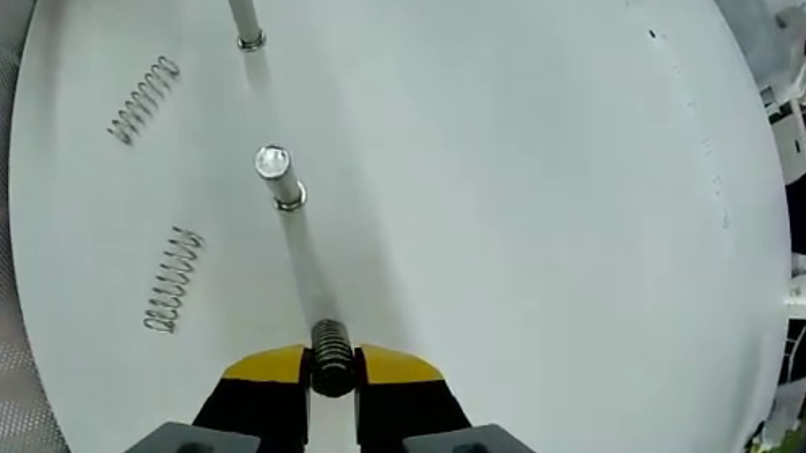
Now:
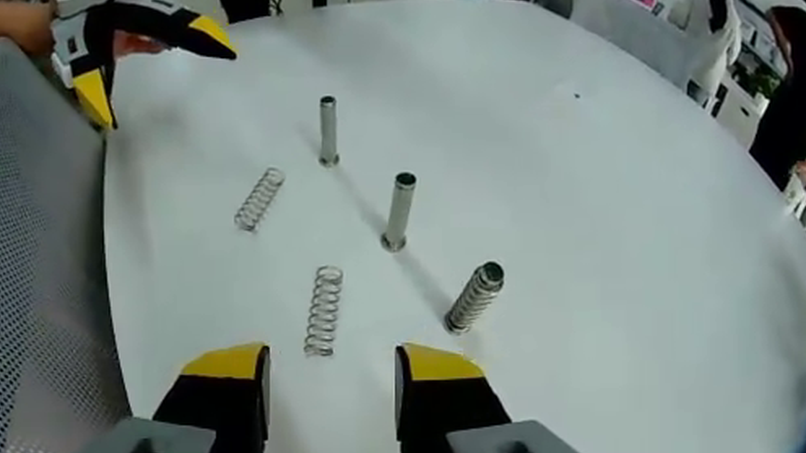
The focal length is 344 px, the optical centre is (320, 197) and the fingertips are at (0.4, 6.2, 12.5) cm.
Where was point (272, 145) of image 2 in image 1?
[208, 3]
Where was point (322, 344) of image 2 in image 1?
[167, 311]
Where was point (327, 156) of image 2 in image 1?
[247, 37]
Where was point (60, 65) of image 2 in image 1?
out of view
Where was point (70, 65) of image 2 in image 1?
out of view
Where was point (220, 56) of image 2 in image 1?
out of view
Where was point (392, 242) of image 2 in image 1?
[282, 202]
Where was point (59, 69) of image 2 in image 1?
out of view
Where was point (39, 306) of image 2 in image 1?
out of view
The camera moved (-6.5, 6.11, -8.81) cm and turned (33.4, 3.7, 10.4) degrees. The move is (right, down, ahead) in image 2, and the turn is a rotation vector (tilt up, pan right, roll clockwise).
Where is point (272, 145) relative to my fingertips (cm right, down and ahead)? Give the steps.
Match in image 1: (208, 3)
Lens distortion: too large to triangulate
Depth ≈ 30.4 cm
Right of the camera = (x - centre x) · depth / focal length = (272 - 320) · 30.4 / 344 = -4.2 cm
Down from the camera = (y - centre y) · depth / focal length = (145 - 197) · 30.4 / 344 = -4.6 cm
Offset = (right, down, depth) - fingertips = (-4.2, -4.6, 30.4) - (0.4, 6.2, 12.5) = (-4.6, -10.8, 17.9) cm
Between the fingers? no
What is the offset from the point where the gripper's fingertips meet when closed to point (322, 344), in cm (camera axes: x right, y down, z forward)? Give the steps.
Match in image 1: (167, 311)
Lens distortion: noticeable, but triangulation still works here
Without the rotation = (167, 311) rotated by (-33.4, -3.7, -10.4) degrees = (102, 705)
Parallax in y = 705 - 344 = 361 px
Pixels from centre = 705 - 197 = 508 px
Depth = (focal length · move down - pixels from centre · move ahead) / parallax = (344 · 6.11 - 508 · (-8.81)) / 361 = (2101.84 - (-4475.48)) / 361 = 6577.32 / 361 = 18.2 cm
Right of the camera ≈ 0.1 cm
Down from the camera ≈ 8.3 cm
Offset = (right, down, depth) - fingertips = (0.1, 8.3, 18.2) - (0.4, 6.2, 12.5) = (-0.3, 2.1, 5.7) cm
Between the fingers? no
